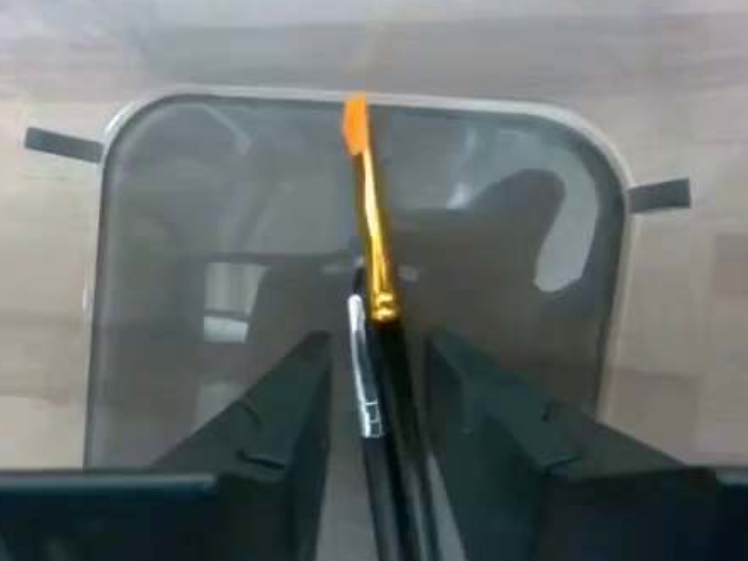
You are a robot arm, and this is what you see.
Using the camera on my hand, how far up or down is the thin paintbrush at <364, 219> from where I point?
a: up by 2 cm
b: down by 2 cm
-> a
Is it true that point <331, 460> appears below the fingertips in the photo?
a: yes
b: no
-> a
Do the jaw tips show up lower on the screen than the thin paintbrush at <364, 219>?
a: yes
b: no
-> a
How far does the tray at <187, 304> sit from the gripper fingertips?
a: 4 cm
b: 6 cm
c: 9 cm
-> b
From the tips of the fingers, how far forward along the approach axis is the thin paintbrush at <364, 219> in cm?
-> 2 cm.
